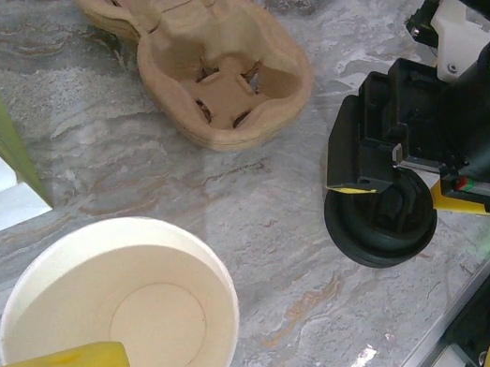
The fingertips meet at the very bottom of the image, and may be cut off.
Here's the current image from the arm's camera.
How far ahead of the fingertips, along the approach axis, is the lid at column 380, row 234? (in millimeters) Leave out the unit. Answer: 174
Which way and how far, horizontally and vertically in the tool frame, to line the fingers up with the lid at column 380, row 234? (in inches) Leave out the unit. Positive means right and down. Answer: +2.2, +2.0
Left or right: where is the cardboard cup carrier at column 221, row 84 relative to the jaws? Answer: left
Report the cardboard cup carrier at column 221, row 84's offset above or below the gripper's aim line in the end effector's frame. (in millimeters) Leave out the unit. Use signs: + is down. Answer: -47
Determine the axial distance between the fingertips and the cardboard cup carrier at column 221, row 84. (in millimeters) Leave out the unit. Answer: 242
